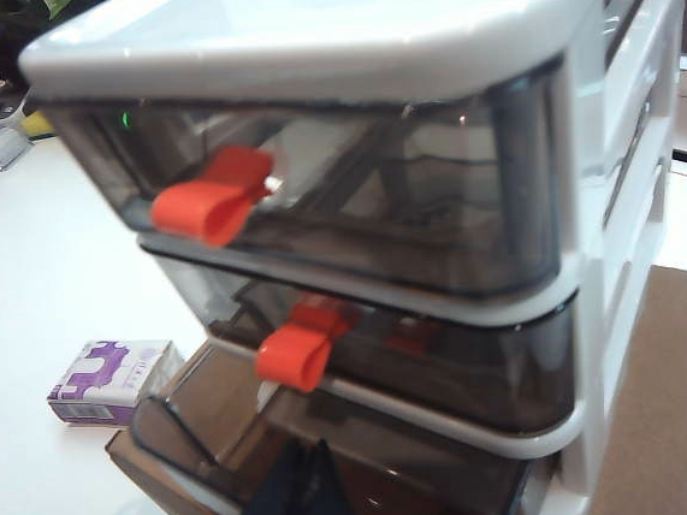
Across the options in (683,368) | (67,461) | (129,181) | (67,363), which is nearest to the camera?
(129,181)

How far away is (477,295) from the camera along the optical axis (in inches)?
3.72

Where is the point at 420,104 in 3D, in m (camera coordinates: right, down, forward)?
(0.011, -0.023, 0.081)

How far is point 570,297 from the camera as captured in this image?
0.098m

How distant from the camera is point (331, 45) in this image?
0.083m

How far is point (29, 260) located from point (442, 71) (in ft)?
2.027

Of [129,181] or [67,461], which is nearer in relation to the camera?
[129,181]

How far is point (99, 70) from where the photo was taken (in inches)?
4.06

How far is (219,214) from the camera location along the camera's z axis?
0.107 metres

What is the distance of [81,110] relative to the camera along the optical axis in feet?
0.369

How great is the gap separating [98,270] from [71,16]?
0.423 metres

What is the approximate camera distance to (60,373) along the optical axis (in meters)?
0.433

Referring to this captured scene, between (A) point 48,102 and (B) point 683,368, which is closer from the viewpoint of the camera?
(A) point 48,102

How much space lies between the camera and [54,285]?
536 mm

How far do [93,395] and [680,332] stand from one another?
0.332 metres

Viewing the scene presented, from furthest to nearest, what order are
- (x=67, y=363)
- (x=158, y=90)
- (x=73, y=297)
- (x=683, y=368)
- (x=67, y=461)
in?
(x=73, y=297), (x=67, y=363), (x=67, y=461), (x=683, y=368), (x=158, y=90)

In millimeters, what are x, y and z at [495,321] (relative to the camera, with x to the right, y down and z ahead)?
(27, 12, 98)

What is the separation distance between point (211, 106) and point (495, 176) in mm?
52

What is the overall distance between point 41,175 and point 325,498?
2.668ft

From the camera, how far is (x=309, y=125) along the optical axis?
93mm

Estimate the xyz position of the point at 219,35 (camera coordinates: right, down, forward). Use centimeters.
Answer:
(-2.1, -3.8, 9.5)

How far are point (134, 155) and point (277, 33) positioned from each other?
0.047 m

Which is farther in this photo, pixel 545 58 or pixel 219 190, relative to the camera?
pixel 219 190
